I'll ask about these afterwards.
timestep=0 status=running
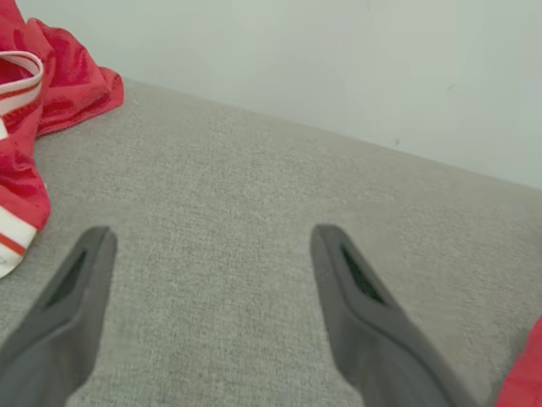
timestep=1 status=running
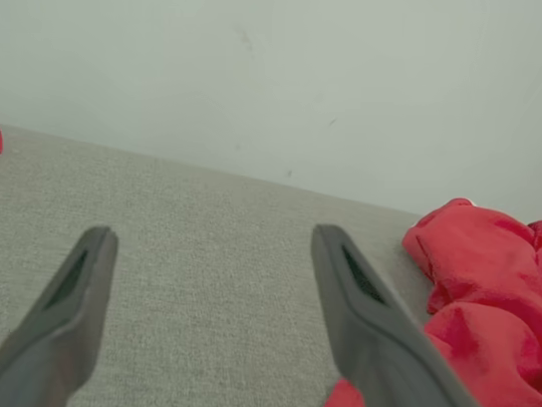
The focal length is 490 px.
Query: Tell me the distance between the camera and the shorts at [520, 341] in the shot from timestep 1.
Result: 255 millimetres
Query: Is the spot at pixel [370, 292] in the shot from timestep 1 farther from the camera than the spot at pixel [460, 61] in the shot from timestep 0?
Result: no
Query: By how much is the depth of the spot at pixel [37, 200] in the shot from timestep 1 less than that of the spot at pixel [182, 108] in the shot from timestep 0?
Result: 69 millimetres
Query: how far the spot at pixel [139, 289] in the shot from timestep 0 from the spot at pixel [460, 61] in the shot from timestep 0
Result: 591 millimetres
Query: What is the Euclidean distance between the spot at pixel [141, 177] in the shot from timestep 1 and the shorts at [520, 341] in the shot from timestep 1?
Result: 267 millimetres
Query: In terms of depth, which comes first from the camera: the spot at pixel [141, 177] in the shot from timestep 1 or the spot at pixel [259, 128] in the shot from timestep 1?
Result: the spot at pixel [141, 177] in the shot from timestep 1
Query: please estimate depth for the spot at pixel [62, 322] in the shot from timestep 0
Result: 75 millimetres
